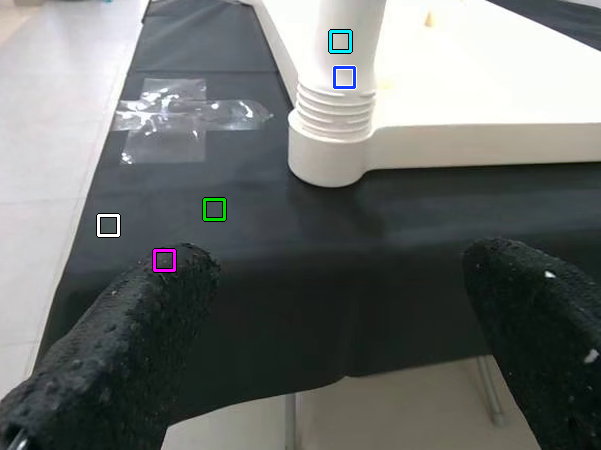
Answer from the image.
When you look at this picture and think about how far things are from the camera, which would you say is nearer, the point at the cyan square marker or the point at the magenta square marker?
the point at the magenta square marker
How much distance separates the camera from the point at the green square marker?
10.3 inches
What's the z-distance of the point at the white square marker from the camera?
9.6 inches
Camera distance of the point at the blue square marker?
9.4 inches
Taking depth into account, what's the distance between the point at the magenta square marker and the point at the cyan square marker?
7.4 inches
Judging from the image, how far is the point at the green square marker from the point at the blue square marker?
4.4 inches
